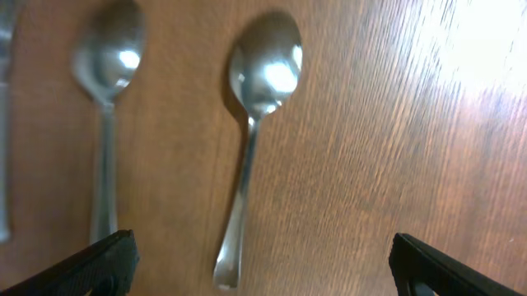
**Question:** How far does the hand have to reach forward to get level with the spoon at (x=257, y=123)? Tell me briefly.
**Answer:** 9.3 centimeters in the pointing direction.

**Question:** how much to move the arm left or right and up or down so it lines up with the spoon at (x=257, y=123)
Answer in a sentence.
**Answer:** Translate 0.3 centimeters to the left and 1.3 centimeters up.

